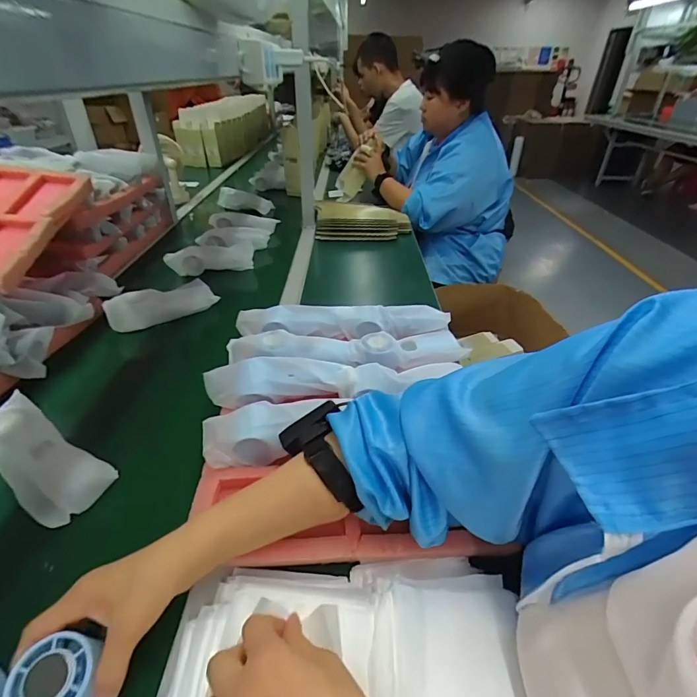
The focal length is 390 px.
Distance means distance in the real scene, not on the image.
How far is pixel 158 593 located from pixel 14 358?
18.93 inches

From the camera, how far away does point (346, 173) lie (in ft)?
4.53

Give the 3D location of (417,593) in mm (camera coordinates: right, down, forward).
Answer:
(59, 210, 336)

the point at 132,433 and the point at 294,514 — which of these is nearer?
the point at 294,514

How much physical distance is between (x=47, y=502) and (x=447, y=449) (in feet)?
1.42

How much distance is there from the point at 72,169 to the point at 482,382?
1.09 m

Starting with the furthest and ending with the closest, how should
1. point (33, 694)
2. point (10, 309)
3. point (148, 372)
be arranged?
point (148, 372) → point (10, 309) → point (33, 694)

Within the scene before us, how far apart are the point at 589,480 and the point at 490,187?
1342 millimetres

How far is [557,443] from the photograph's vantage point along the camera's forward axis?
225mm

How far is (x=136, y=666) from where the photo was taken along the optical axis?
1.004 feet

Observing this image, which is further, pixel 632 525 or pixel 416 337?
pixel 416 337

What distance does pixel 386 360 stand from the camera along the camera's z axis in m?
0.58

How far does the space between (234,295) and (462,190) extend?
793mm

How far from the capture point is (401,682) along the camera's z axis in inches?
11.33

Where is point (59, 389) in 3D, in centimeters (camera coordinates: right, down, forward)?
(-52.9, 7.5, 71.9)

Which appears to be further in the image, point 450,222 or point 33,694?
point 450,222

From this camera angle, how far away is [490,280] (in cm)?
146.0

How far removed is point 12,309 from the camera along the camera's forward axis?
62.6 cm

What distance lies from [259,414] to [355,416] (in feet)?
0.48

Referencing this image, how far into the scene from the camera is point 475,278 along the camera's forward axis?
4.705 feet

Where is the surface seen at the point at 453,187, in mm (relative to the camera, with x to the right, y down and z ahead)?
(336, -518, 1262)

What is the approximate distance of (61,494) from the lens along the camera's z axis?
0.44 m

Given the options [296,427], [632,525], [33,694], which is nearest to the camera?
[632,525]
